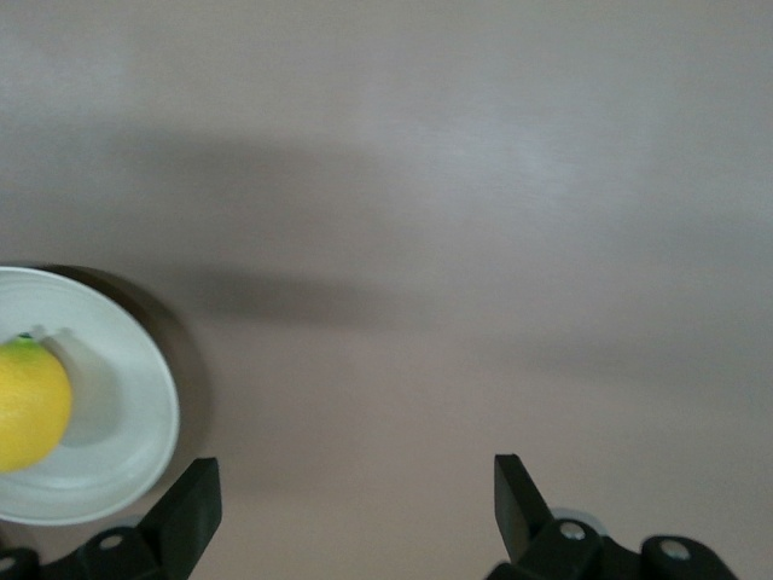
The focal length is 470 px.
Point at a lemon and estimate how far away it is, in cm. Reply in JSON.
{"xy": [27, 405], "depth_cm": 28.5}
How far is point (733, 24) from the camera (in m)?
0.298
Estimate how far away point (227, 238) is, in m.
0.318
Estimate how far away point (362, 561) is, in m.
0.400
